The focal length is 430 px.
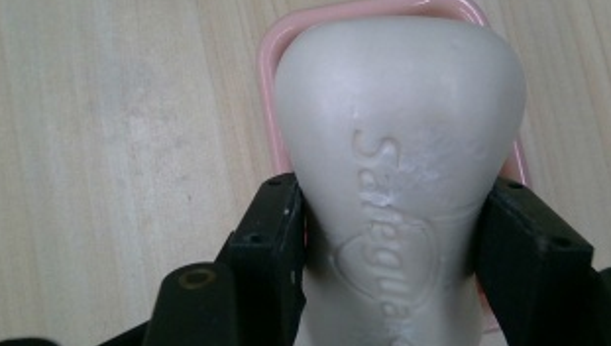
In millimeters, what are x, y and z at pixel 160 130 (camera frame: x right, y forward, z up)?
(-60, 184, 18)

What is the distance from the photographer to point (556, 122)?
0.173 meters

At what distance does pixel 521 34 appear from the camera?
177 mm

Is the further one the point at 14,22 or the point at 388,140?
the point at 14,22

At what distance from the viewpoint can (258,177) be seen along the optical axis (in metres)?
0.179

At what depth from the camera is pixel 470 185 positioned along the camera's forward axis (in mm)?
78

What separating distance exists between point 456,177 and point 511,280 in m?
0.021

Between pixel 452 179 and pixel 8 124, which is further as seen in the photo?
pixel 8 124

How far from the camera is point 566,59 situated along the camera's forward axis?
0.573ft

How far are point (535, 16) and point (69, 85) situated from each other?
0.663 ft

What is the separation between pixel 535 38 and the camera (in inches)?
6.94

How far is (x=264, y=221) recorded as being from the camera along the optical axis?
0.078m

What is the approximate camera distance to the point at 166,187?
182 mm

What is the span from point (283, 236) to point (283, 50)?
0.309 ft

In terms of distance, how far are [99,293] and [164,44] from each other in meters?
0.106

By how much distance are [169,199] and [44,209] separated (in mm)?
51

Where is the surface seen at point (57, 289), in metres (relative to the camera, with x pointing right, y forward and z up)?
(-0.098, 0.181, -0.047)

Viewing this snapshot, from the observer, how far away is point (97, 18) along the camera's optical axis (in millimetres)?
192

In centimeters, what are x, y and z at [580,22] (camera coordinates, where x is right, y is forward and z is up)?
(12.1, 17.6, 6.6)

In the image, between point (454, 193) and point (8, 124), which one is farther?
point (8, 124)

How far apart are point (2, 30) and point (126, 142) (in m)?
0.073
